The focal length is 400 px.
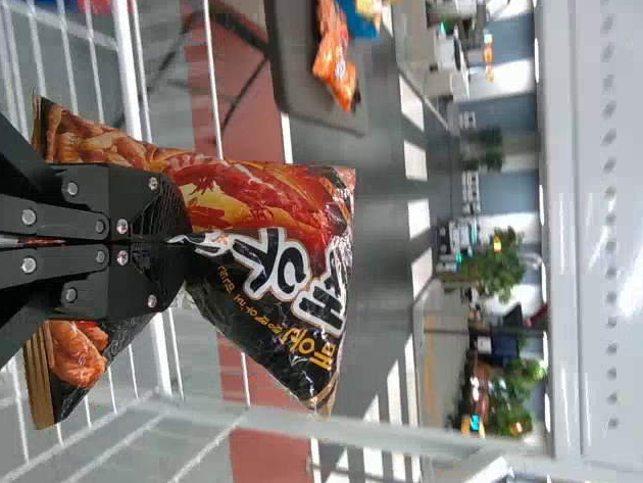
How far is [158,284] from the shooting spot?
0.16 metres

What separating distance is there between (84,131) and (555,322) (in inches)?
11.21

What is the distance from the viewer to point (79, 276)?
12.2 centimetres

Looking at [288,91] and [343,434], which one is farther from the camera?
[288,91]

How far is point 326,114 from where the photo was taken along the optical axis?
124.9cm

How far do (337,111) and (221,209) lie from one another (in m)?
1.20

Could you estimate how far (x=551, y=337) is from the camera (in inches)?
9.72

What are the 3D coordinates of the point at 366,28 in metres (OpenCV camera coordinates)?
(0.168, -0.794, 1.478)

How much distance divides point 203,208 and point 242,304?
5.4 centimetres

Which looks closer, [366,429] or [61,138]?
[61,138]

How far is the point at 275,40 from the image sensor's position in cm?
101.6

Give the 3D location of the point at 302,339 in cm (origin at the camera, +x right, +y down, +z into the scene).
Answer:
(-0.9, 4.6, 18.8)

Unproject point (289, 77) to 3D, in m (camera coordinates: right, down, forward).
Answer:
(-0.084, -0.431, 1.049)

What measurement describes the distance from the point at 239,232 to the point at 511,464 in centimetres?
24.1

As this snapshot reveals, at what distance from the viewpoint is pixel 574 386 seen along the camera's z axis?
24.4cm

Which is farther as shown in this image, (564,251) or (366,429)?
(366,429)

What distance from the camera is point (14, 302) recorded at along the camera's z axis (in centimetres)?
10.8

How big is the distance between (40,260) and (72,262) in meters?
0.01

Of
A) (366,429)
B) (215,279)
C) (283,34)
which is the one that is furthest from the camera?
(283,34)

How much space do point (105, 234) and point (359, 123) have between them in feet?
4.84

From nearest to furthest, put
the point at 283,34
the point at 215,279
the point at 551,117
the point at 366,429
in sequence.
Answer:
the point at 215,279
the point at 551,117
the point at 366,429
the point at 283,34

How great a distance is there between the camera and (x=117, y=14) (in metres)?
0.37

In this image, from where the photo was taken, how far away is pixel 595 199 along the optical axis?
229mm
